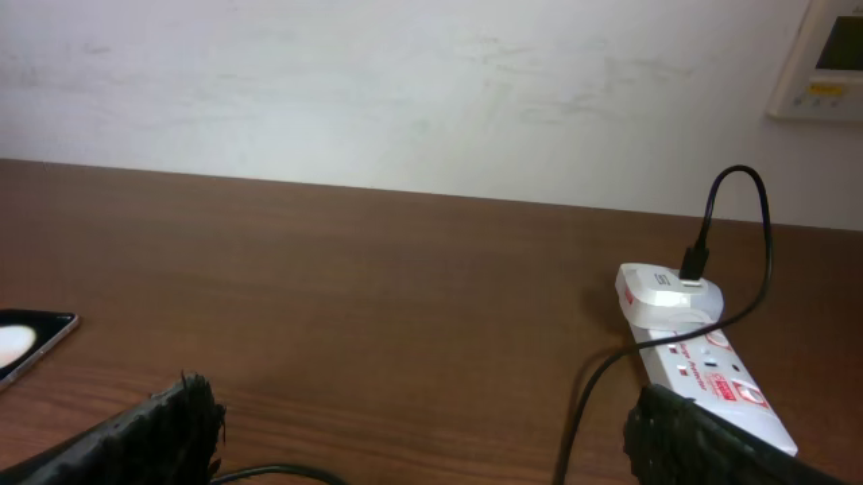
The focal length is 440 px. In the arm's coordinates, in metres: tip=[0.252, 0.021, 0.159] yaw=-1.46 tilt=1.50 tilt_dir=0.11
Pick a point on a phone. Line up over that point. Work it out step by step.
Phone: pixel (34, 330)
Where the gripper would land: below the picture
Offset right in the picture ~ -0.313 m
Offset up in the picture ~ 0.203 m
Picture right, in the arm's axes = (cos(yaw), sin(yaw)) = (cos(-1.46), sin(-1.46)) = (0.111, -0.994)
Picture up, in the arm's axes = (-sin(yaw), cos(yaw)) = (0.994, 0.111)
Move = offset right * picture right + offset up * picture up = -0.313 * (0.111, -0.994) + 0.203 * (0.994, 0.111) = (0.167, 0.334) m
Goal = tip + move = (0.252, 0.021) + (0.167, 0.334) = (0.419, 0.355) m
Length of the move = sqrt(0.167**2 + 0.334**2) = 0.373 m
Lined up already (within 0.02 m)? 0.373 >= 0.02, so no
